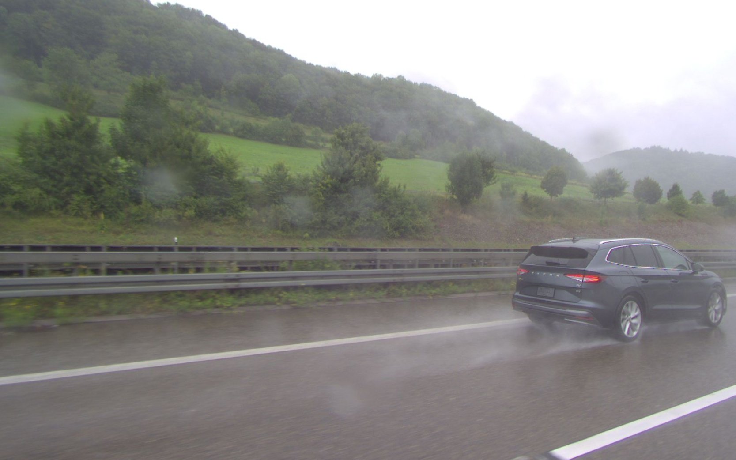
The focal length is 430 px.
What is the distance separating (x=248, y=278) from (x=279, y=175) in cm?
2707

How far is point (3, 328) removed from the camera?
24.0 feet

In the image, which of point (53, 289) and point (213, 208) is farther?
point (213, 208)

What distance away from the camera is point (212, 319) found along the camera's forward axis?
8911 mm

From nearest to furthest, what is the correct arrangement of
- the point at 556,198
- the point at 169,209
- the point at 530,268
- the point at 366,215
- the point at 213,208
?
the point at 530,268 → the point at 169,209 → the point at 213,208 → the point at 366,215 → the point at 556,198

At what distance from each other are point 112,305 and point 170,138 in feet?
91.1

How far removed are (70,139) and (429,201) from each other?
103 feet

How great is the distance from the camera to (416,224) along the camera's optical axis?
38.8m

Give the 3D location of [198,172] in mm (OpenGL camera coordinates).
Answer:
(-12251, 4004, -32478)

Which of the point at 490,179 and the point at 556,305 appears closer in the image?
the point at 556,305

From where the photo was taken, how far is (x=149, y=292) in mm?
8665

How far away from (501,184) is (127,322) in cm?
4672

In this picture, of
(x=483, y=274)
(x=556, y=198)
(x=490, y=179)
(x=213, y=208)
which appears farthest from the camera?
(x=556, y=198)

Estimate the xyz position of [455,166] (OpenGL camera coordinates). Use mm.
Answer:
(9453, 6500, -46246)

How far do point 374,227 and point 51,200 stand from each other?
72.2 feet

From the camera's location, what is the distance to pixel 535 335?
17.7 feet

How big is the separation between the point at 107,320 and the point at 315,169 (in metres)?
29.6

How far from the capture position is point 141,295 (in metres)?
8.52

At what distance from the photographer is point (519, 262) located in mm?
5547

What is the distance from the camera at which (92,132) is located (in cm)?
3075

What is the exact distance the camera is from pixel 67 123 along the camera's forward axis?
29560 millimetres

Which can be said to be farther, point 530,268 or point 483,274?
point 483,274

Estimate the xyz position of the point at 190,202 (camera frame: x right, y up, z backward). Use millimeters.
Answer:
(-12406, 1835, -31363)
